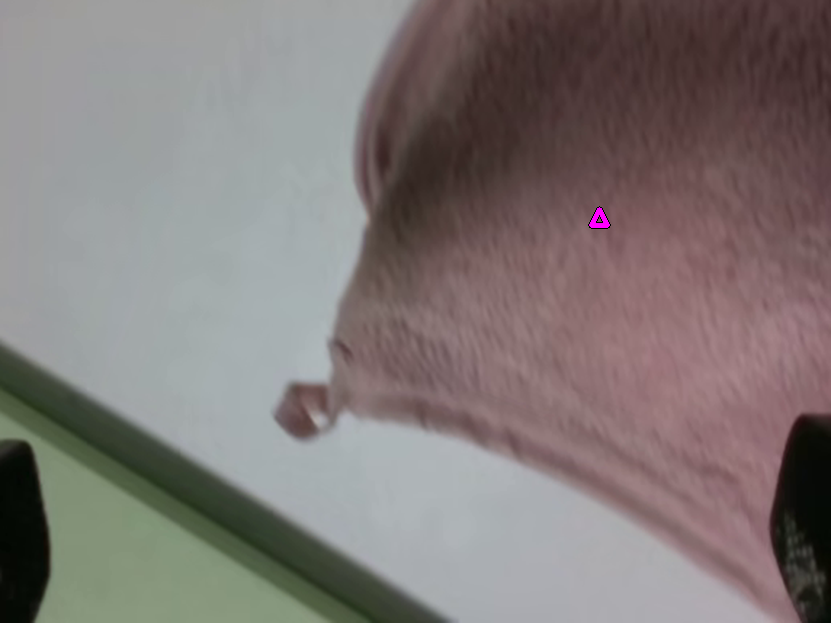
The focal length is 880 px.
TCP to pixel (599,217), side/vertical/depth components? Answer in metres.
right by 0.043 m, up by 0.018 m and forward by 0.068 m
